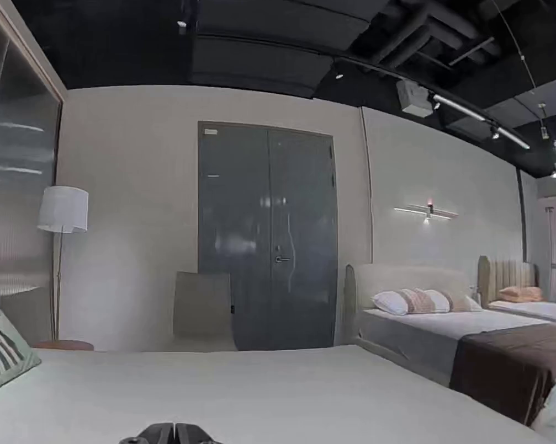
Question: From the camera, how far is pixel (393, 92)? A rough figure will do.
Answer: about 402 cm

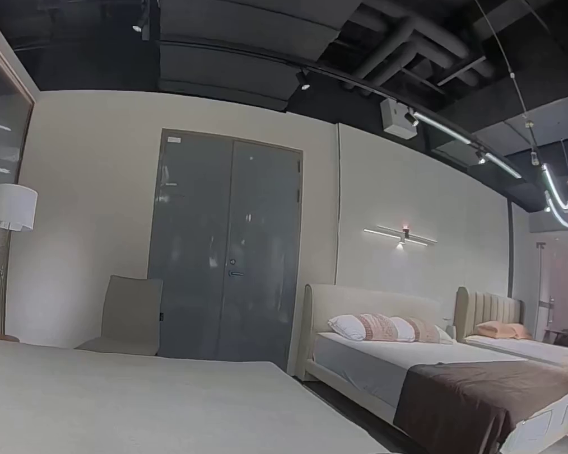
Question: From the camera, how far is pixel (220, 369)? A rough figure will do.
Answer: about 114 cm

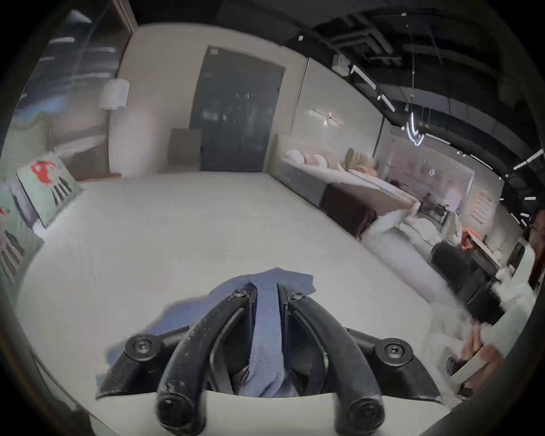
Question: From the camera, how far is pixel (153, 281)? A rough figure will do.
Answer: about 30 cm

